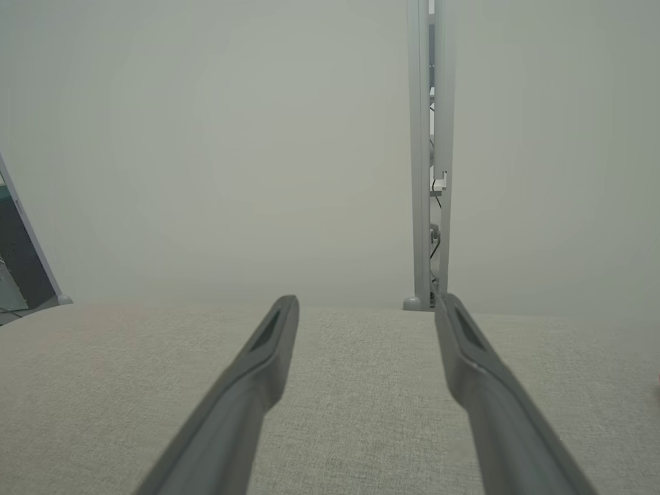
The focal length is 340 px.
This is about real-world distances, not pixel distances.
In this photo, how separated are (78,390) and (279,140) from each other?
1.575 ft

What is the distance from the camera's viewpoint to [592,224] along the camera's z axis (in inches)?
21.50

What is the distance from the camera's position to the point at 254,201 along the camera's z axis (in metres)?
0.71

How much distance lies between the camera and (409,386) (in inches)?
11.60

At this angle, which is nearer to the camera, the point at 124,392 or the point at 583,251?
the point at 124,392

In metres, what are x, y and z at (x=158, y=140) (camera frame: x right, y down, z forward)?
(-0.345, -0.216, 0.708)

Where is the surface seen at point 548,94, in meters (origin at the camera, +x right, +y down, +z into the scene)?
(0.349, -0.246, 0.507)

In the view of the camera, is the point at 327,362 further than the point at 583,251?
No

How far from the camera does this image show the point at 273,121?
64.0 centimetres

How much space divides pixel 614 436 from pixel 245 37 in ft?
2.35

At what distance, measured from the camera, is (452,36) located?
0.51 metres

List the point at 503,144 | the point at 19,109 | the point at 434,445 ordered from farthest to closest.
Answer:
the point at 19,109, the point at 503,144, the point at 434,445

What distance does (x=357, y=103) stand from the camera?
59.3 cm

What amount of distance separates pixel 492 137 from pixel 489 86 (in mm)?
82

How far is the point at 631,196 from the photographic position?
1.678 ft

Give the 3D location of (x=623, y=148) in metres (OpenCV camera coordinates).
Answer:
(0.471, -0.160, 0.494)

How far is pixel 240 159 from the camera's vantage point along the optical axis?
0.68 m

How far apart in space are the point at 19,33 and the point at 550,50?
3.246ft

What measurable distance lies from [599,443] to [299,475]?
0.686 feet

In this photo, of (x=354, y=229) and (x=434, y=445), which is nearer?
(x=434, y=445)

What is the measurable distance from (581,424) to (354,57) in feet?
1.92

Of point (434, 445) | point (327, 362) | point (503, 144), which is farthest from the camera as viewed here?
point (503, 144)

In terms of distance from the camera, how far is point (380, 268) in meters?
0.69
